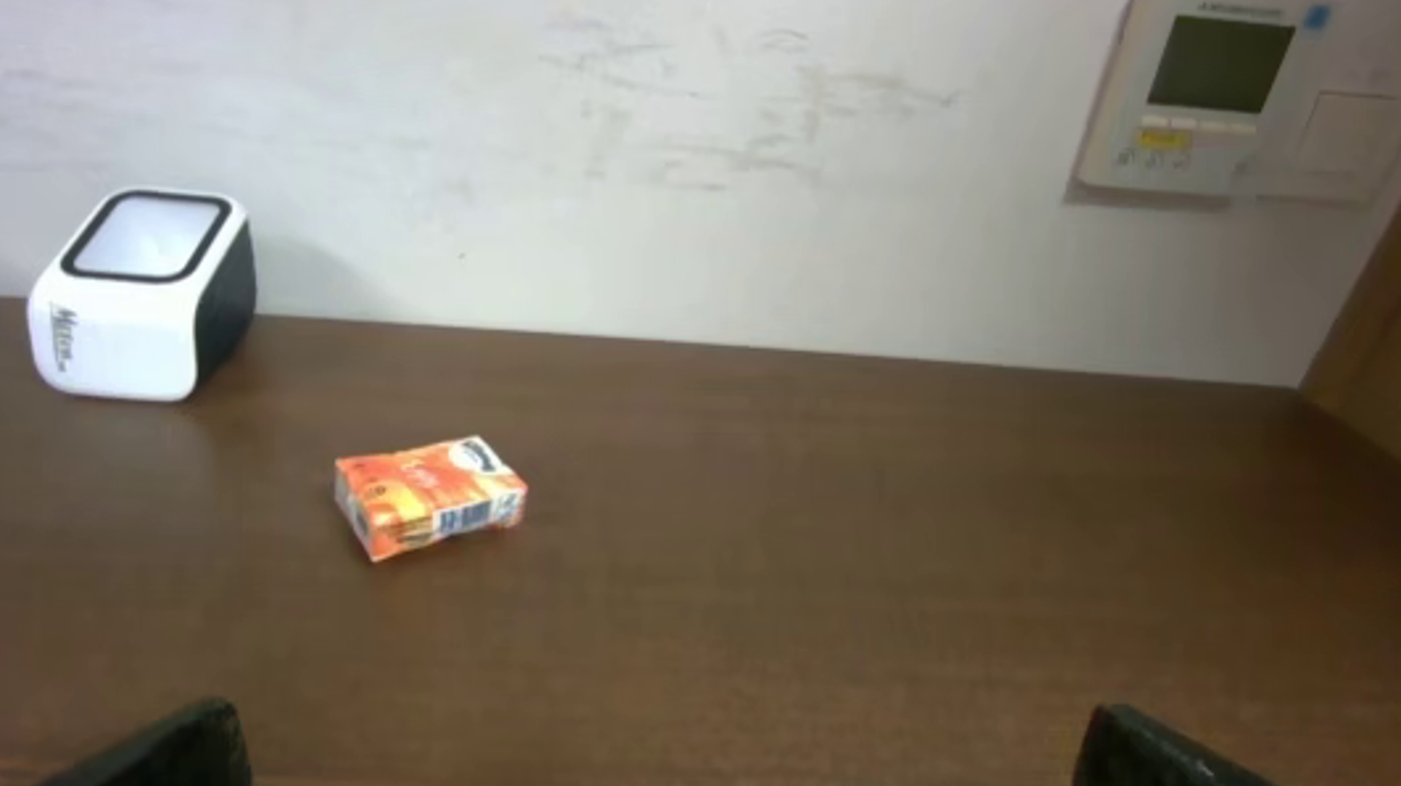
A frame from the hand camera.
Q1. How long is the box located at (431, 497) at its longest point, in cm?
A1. Around 8.2 centimeters long.

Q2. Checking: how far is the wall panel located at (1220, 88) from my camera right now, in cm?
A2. About 58.8 centimeters.

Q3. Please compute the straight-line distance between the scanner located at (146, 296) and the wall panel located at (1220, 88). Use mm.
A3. roughly 702 millimeters

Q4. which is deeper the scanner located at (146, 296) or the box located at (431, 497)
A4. The scanner sits farther back.

